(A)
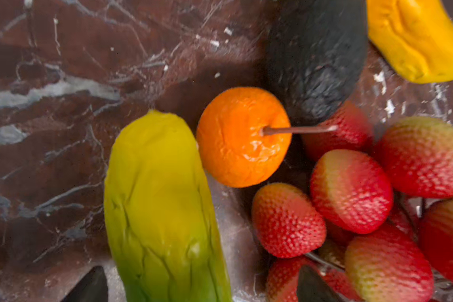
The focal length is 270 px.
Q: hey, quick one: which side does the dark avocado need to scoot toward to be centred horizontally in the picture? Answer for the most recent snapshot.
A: left
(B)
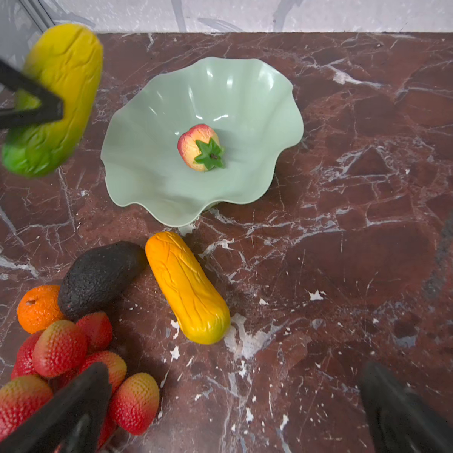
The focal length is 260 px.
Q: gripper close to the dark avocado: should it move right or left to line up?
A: left
